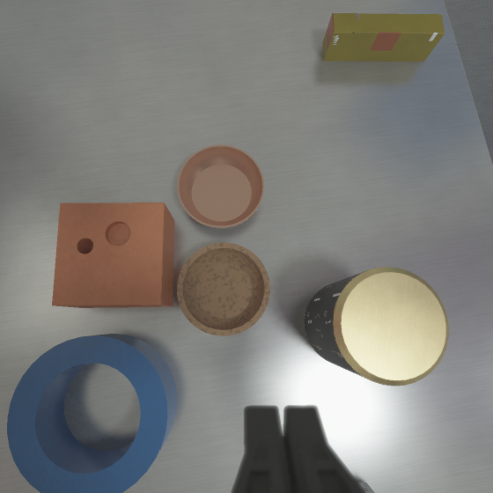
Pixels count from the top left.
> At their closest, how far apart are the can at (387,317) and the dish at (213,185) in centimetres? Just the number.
8.9
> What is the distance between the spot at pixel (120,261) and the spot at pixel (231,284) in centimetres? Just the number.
10.1
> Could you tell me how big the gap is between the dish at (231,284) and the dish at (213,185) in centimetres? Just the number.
1.4
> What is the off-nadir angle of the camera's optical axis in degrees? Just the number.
11
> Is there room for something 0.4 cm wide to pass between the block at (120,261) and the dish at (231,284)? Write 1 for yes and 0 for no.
1
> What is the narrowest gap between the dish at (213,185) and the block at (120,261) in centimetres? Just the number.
1.2
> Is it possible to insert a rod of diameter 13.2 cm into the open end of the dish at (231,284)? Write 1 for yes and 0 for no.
0
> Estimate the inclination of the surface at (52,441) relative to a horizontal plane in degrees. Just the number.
90
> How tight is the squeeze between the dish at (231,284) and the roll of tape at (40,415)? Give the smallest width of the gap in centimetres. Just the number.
4.0
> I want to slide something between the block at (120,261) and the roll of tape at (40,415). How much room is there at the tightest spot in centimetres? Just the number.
2.3
